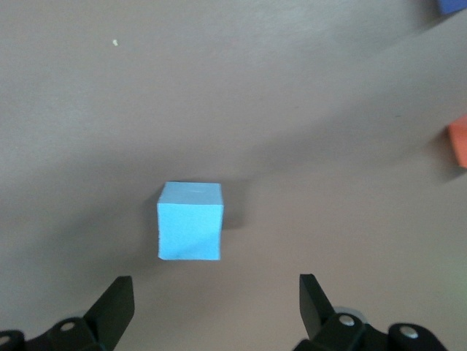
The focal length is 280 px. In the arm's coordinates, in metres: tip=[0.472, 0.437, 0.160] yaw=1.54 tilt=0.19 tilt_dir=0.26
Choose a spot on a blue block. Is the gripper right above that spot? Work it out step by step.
Blue block: pixel (190, 208)
Spot straight below the gripper: (216, 210)
Error right in the picture ≈ -0.022 m
Error up in the picture ≈ 0.003 m
Picture right, in the arm's axes = (cos(yaw), sin(yaw)) = (cos(1.54), sin(1.54)) = (0.031, 1.000)
Picture up, in the arm's axes = (-sin(yaw), cos(yaw)) = (-1.000, 0.031)
Move = error right · picture right + error up · picture up = -0.022 · (0.031, 1.000) + 0.003 · (-1.000, 0.031) = (-0.004, -0.022) m
Goal = tip + move = (0.472, 0.437) + (-0.004, -0.022) = (0.468, 0.415) m
Distance to move = √((-0.004)² + (-0.022)²) = 0.022 m
Lined up (within 0.02 m)? 0.022 ≥ 0.02, so no
